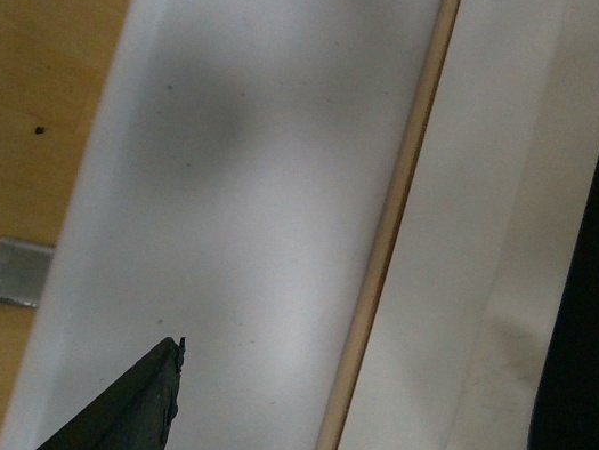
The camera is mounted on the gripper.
- range to the drawer at [252, 185]: 224 mm
- distance from camera to the surface at [257, 102]: 223 mm
- closer: the surface at [380, 439] or the thin wooden edge strip at [390, 244]: the surface at [380, 439]
- the surface at [323, 53] z distance from camera: 241 mm
- camera-to-surface at [256, 151] distance: 224 mm
